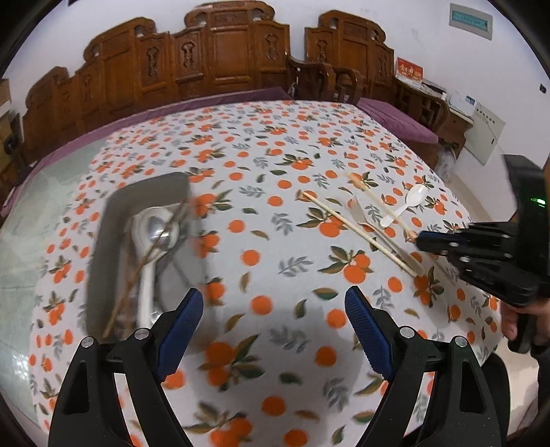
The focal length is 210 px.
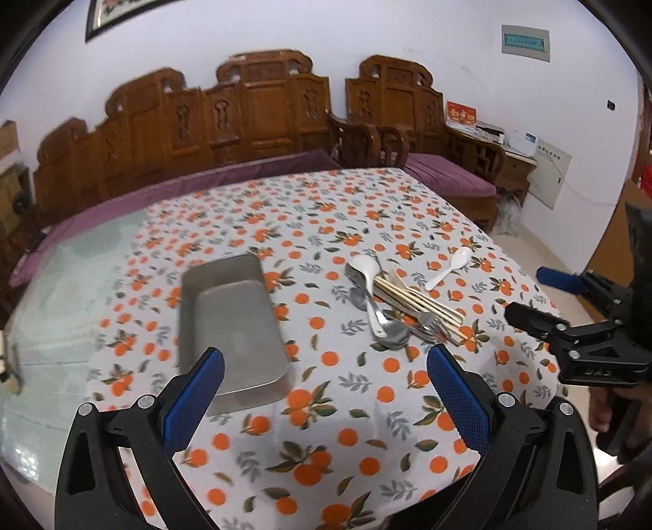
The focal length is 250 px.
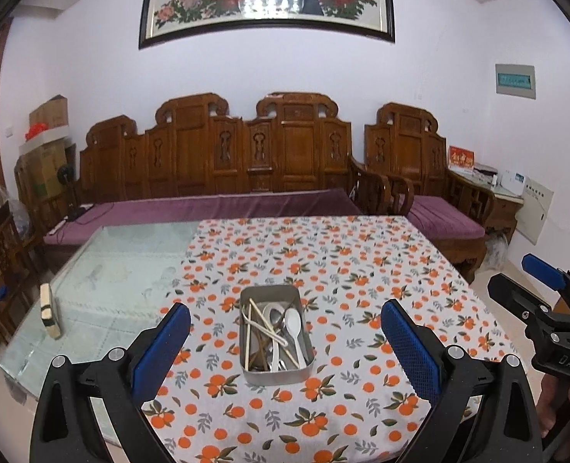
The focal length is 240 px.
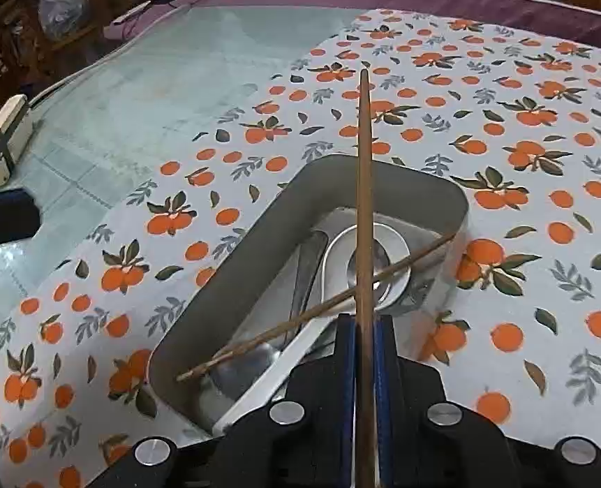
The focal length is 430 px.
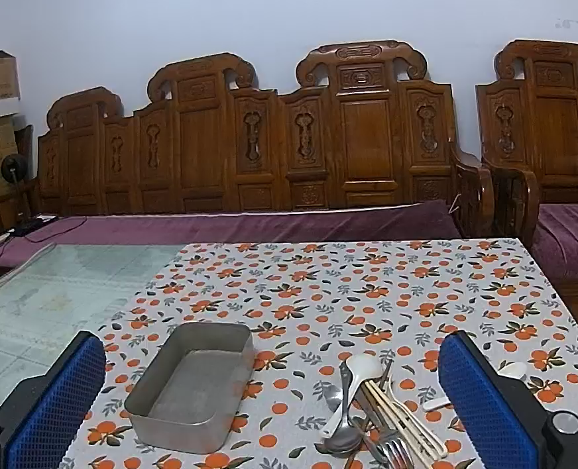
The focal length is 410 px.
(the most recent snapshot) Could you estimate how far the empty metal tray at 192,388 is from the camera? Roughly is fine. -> 536mm
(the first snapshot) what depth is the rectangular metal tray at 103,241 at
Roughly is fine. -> 190mm
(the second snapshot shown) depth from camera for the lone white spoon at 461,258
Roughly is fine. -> 429mm
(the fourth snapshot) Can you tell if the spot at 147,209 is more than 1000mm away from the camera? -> nope
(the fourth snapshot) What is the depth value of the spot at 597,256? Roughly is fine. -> 261mm
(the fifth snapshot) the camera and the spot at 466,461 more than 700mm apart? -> nope
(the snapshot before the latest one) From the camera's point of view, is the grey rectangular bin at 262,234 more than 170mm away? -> yep
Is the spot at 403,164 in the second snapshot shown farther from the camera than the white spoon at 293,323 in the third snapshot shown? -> yep
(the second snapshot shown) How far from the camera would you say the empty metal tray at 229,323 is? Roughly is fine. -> 331mm
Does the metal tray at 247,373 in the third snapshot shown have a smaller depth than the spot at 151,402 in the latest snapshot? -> yep
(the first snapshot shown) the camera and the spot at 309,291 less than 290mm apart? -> yep
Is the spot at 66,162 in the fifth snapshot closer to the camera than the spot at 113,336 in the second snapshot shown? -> nope
